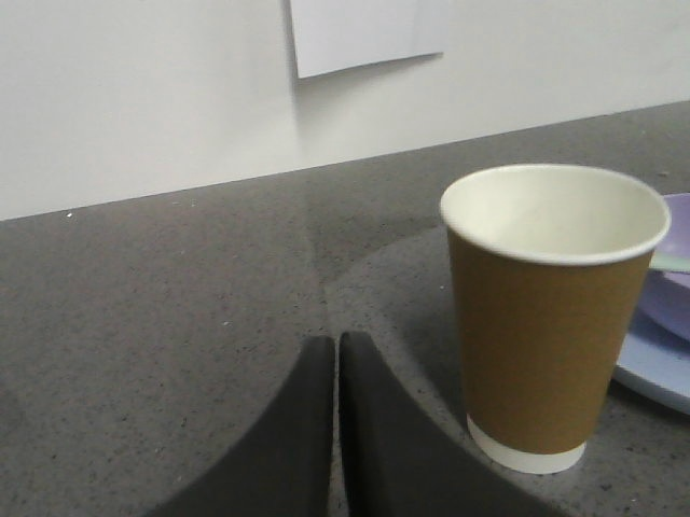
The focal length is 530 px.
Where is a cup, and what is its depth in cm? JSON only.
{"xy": [552, 312], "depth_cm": 19.9}
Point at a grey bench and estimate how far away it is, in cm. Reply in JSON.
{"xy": [163, 324], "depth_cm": 38.2}
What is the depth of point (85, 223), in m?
0.547
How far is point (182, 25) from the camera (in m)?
0.536
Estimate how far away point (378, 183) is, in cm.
57.5
